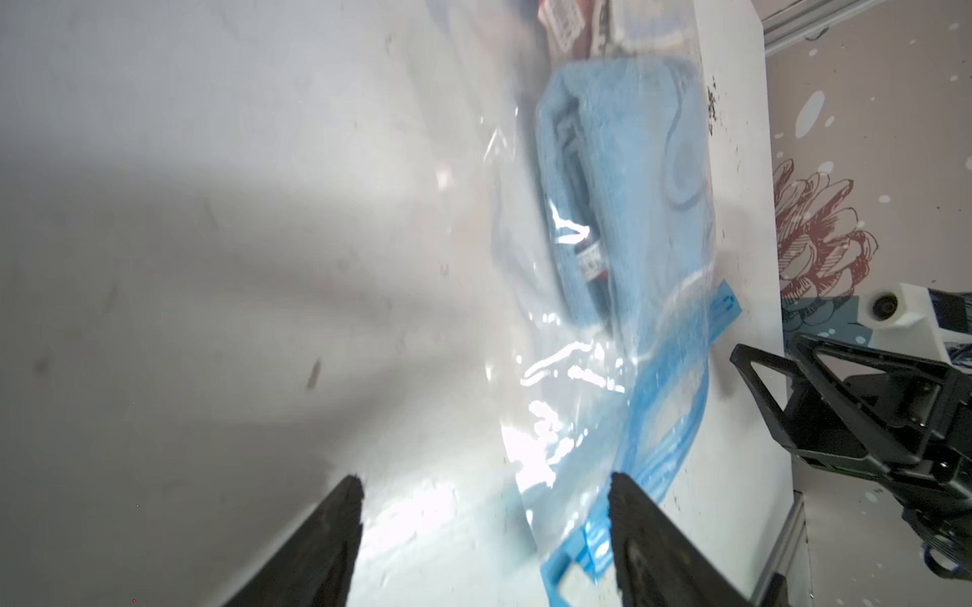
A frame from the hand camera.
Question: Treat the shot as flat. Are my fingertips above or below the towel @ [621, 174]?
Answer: In the shot, the fingertips are below the towel @ [621, 174].

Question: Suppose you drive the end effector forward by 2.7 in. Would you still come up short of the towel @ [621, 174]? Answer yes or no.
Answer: Yes

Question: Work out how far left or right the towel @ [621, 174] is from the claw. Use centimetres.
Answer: Relative to the jaws, the side-to-side position of the towel @ [621, 174] is 6.2 cm right.

